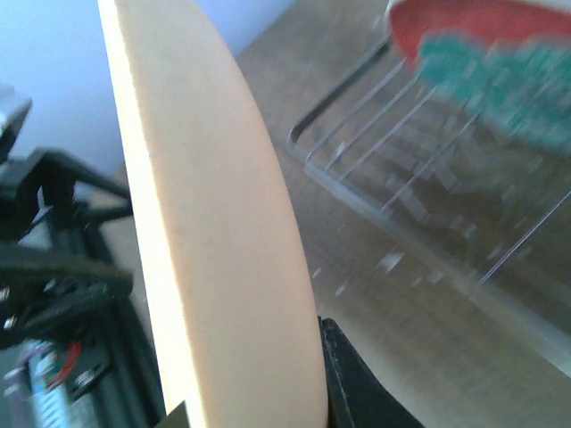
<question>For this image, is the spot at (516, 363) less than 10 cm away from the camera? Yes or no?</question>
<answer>no</answer>
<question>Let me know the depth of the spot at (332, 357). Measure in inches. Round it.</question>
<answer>~3 in</answer>
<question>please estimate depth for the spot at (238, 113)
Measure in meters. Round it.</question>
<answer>~0.08 m</answer>
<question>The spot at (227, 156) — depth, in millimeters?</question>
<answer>~69 mm</answer>
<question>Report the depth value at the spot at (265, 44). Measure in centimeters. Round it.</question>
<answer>~65 cm</answer>
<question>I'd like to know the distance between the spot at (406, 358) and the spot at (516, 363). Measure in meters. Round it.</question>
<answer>~0.08 m</answer>
